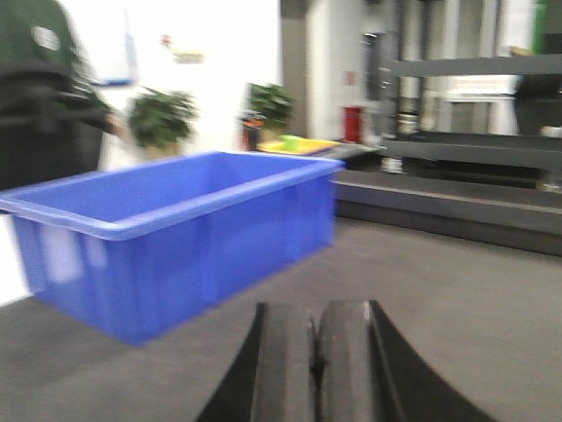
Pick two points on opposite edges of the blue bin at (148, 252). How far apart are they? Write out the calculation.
Actual size ≈ 51.4 cm
Edge pixels: (26, 273), (332, 221)
Size in the image = √((332 - 26)² + (273 - 221)²) = 310 px
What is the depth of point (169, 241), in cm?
61.4
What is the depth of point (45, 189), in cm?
72.9
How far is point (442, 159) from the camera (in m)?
1.609
